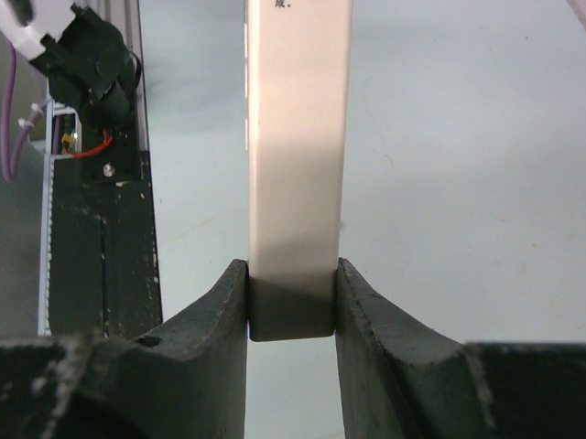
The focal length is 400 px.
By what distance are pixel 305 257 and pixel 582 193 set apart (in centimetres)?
55.5

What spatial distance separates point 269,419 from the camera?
15.73 inches

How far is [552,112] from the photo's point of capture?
57.0 centimetres

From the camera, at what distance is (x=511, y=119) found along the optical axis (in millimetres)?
561

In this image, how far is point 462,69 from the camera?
23.37 inches

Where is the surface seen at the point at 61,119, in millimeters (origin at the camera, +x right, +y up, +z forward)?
(-310, 135, 527)

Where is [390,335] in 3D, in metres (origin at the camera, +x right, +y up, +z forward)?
(0.019, -0.022, 0.076)

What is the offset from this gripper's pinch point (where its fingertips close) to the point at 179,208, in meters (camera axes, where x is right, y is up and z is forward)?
(-0.139, 0.032, 0.336)

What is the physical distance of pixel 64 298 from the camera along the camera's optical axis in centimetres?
43.3

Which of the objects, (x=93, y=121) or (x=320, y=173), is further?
(x=93, y=121)

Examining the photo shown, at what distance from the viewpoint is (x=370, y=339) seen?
0.077m

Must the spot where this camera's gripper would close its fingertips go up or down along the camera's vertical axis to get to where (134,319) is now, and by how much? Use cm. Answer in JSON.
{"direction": "down", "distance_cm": 9.2}

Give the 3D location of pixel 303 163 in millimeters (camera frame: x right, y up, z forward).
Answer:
(3, 16, 114)

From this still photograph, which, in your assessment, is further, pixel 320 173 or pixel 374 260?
pixel 374 260

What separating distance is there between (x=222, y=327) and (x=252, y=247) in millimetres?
38

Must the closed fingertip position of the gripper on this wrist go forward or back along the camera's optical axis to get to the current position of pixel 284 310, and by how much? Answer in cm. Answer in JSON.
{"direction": "back", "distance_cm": 2.3}

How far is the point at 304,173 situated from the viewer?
115 mm

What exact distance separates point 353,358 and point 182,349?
0.048m

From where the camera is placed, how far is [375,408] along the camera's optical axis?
0.073m

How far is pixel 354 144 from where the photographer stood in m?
0.532

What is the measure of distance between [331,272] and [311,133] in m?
0.044

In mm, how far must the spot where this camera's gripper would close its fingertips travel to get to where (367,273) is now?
329

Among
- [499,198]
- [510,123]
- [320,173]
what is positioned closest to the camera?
[320,173]

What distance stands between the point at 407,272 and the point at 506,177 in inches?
7.84

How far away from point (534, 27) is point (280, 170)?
0.724m

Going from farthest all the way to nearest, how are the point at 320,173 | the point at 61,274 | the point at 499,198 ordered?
1. the point at 499,198
2. the point at 61,274
3. the point at 320,173
